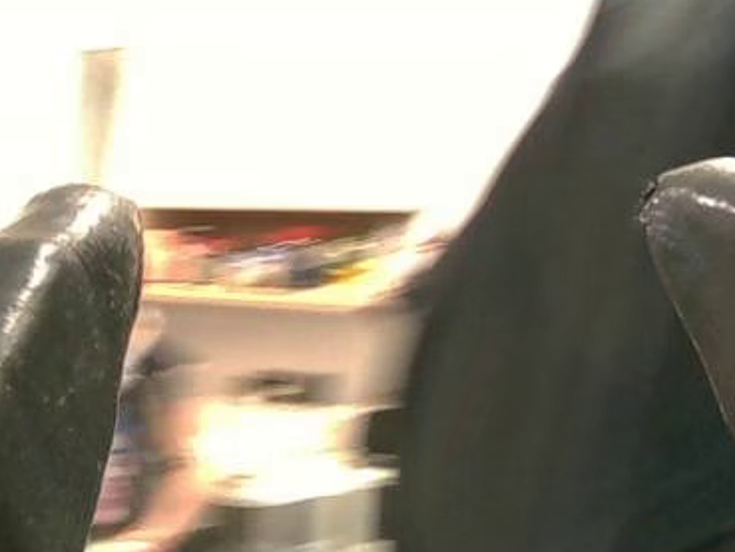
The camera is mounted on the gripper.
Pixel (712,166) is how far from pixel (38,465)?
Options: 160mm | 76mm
76mm
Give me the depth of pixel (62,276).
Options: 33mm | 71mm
71mm
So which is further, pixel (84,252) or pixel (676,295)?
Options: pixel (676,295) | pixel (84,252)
pixel (676,295)
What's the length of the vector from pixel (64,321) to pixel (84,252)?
9mm
